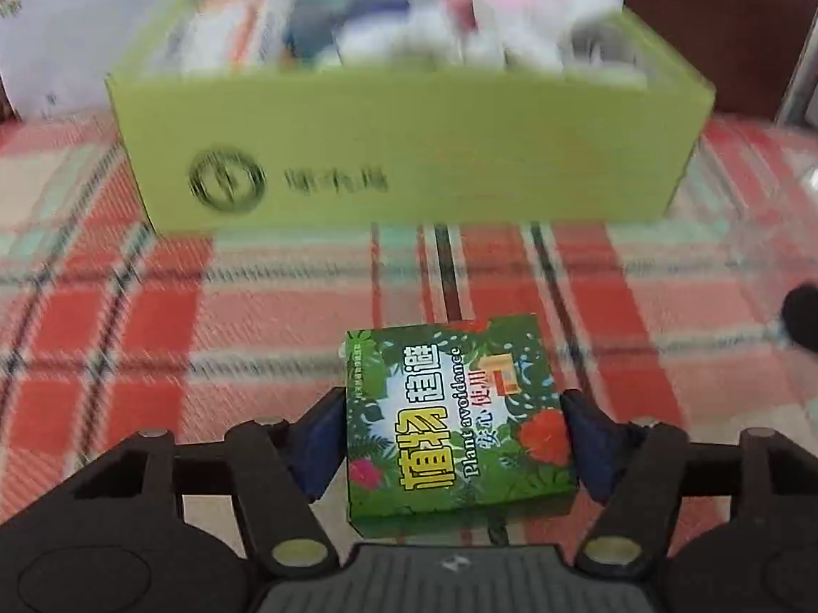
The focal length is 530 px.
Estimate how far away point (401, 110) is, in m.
0.211
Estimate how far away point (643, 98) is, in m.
0.221
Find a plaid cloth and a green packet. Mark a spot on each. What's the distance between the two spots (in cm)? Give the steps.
Plaid cloth: at (48, 328), depth ≈ 19.0 cm
Green packet: at (456, 425), depth ≈ 12.7 cm
Difference across the image ≈ 18.7 cm
Depth difference = 19.0 - 12.7 = 6.3 cm
Total distance = √(difference across the image² + depth difference²) = √(18.7² + 6.3²) = 19.7 cm
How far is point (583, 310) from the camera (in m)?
0.242
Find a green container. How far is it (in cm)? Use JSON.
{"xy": [293, 145], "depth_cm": 21.4}
